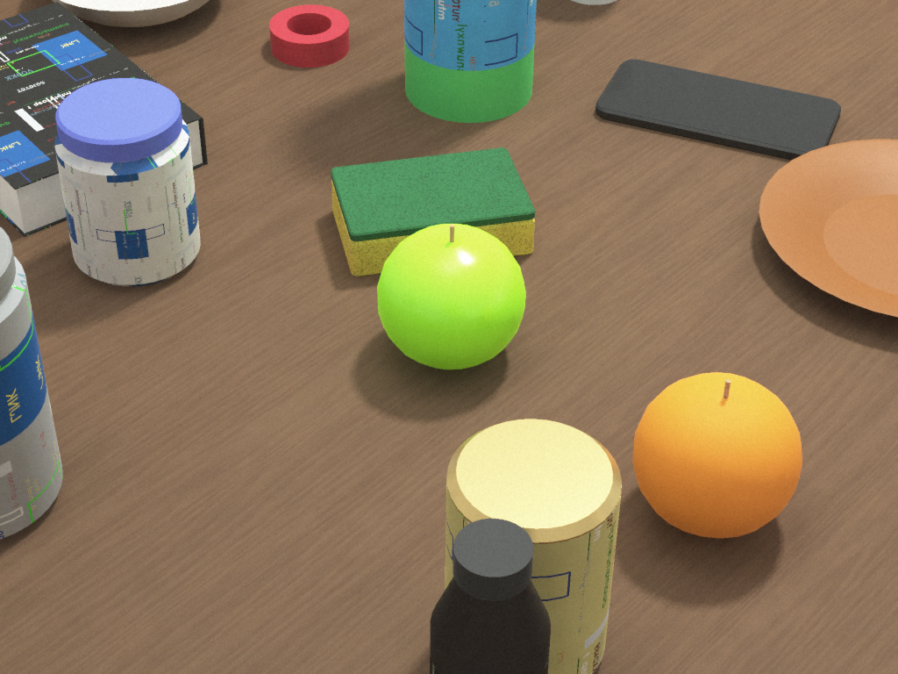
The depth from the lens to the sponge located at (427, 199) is 0.989 m.
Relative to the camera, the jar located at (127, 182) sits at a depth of 0.920 m.
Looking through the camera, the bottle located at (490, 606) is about 0.621 m away.
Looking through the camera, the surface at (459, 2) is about 1.058 m away.
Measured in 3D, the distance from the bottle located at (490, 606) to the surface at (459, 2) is 0.538 m.
